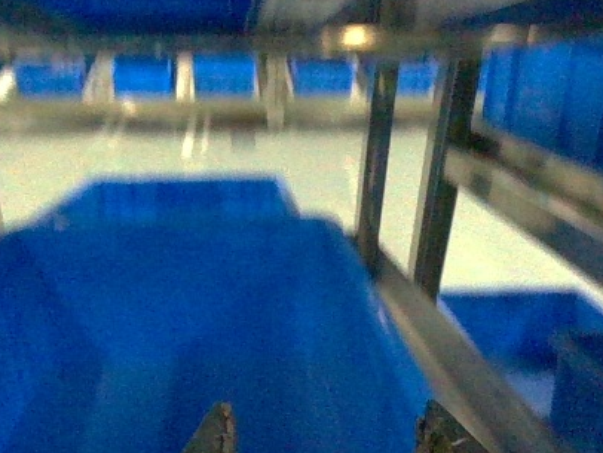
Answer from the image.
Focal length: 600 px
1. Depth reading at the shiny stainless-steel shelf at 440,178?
99.0 centimeters.
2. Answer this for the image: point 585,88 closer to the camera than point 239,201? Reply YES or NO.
YES.
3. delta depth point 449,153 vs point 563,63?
16.2 centimeters.
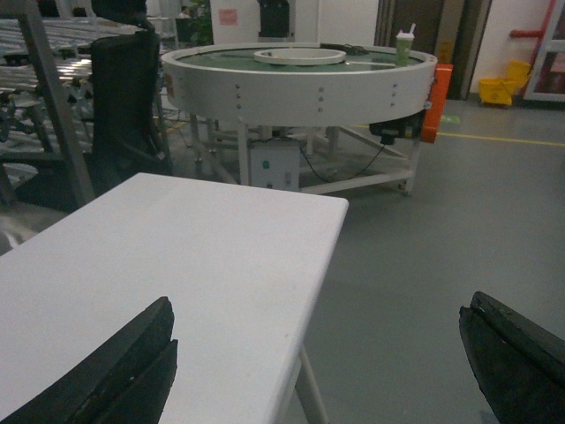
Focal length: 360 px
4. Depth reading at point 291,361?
39.0 centimeters.
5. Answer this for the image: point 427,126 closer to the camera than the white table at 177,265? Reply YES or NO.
NO.
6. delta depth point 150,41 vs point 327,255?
71.9 centimeters.
